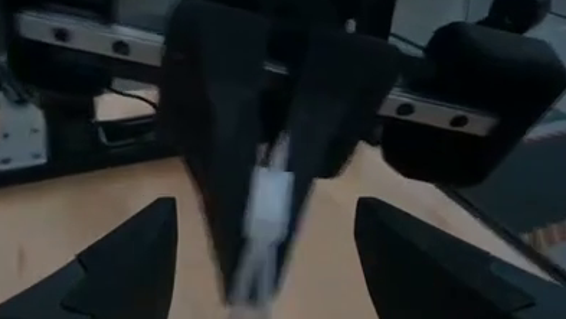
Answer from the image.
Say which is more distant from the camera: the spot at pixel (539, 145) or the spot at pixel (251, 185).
spot at pixel (539, 145)
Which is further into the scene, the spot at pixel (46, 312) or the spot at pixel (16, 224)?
spot at pixel (16, 224)
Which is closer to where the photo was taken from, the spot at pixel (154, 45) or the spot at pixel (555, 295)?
spot at pixel (555, 295)
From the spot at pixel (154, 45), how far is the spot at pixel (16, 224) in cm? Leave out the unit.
34
